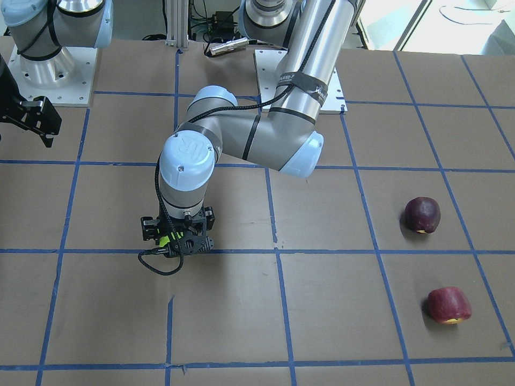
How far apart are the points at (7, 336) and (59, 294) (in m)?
0.121
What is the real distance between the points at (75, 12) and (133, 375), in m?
0.809
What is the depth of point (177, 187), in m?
0.534
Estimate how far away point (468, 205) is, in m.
0.947
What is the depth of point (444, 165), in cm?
100.9
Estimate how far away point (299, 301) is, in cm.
81.0
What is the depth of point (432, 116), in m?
1.096
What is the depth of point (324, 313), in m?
0.799
